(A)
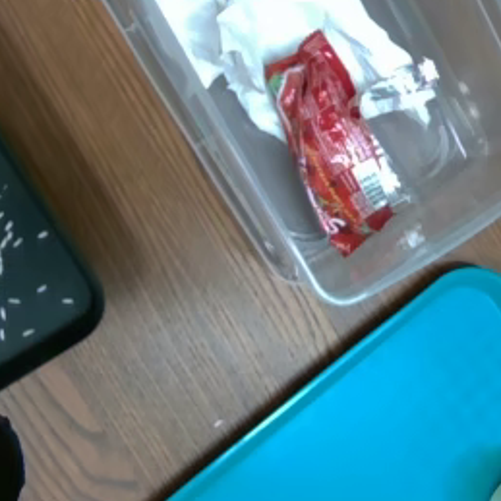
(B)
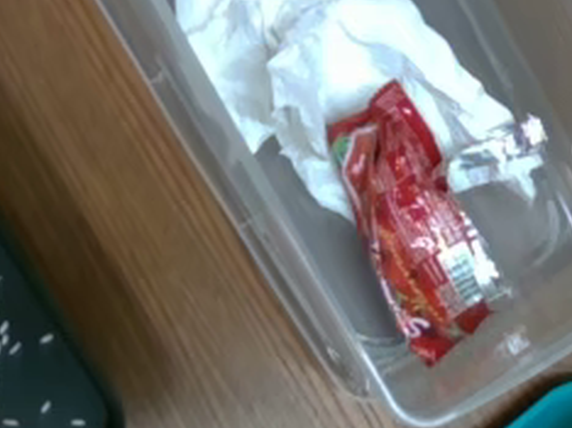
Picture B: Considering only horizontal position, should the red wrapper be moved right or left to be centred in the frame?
Left
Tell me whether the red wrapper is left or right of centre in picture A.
Right
